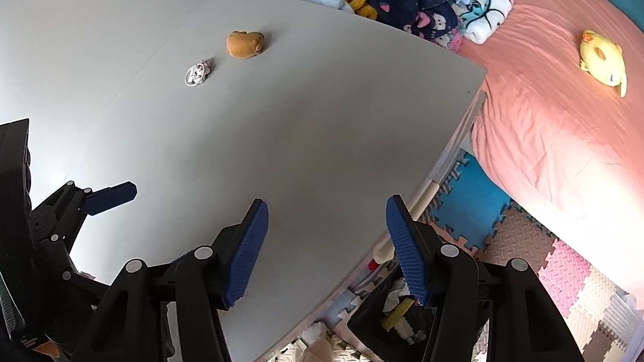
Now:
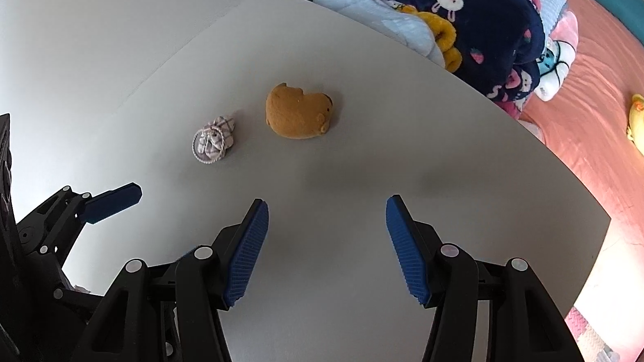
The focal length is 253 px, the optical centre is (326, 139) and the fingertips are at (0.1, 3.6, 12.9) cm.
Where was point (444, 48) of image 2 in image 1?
[356, 6]
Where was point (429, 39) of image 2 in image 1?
out of view
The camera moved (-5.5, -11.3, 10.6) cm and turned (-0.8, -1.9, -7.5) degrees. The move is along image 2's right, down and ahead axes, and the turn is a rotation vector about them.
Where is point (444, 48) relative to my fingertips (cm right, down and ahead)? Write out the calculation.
Match in image 1: (356, 6)
Lens distortion: too large to triangulate
Depth ≈ 28.4 cm
Right of the camera ≈ 15.1 cm
Down from the camera ≈ -11.7 cm
From the fingertips = (right, down, depth) - fingertips = (15.1, -11.7, 28.4) - (0.1, 3.6, 12.9) = (15.0, -15.3, 15.5) cm
Is that point where the fingertips would close? no
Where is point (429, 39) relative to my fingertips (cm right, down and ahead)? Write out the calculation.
Match in image 1: out of view, so can't triangulate
Depth ≈ 24.4 cm
Right of the camera ≈ 11.2 cm
Down from the camera ≈ -10.9 cm
From the fingertips = (right, down, depth) - fingertips = (11.2, -10.9, 24.4) - (0.1, 3.6, 12.9) = (11.1, -14.5, 11.5) cm
Is that point where the fingertips would close? no
